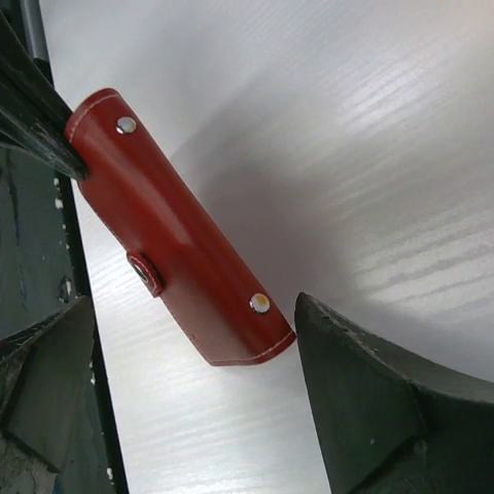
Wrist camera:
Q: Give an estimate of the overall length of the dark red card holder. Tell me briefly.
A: 10.4 centimeters end to end.
